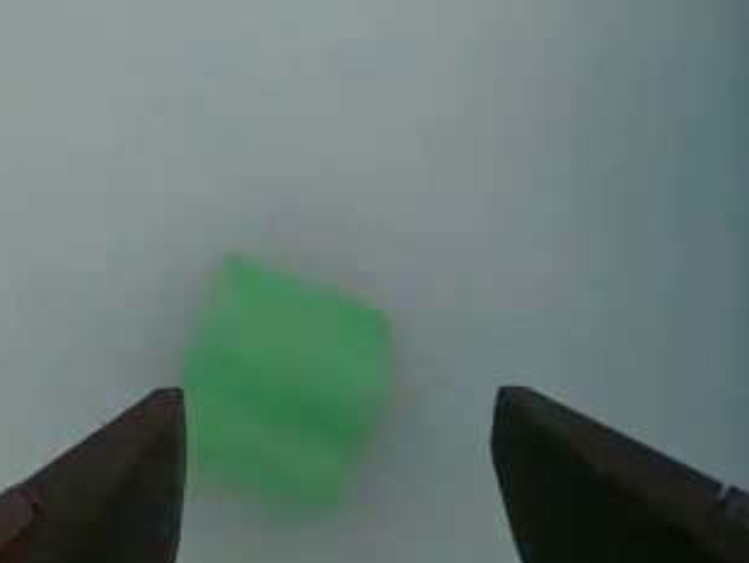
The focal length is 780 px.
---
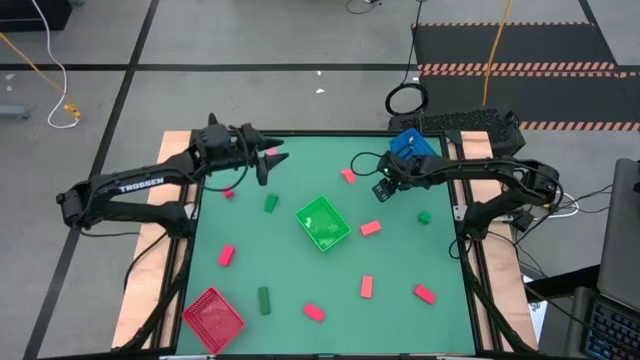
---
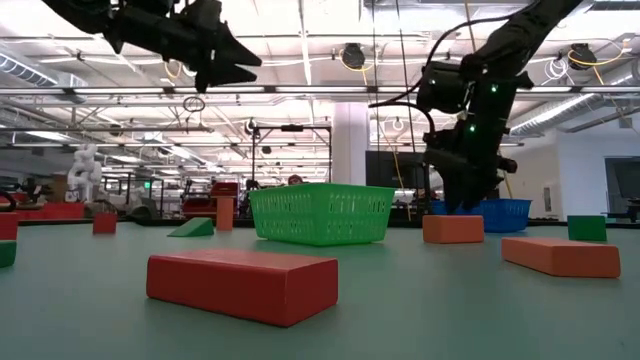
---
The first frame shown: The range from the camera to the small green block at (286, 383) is 14cm.
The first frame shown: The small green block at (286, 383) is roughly 4cm across.
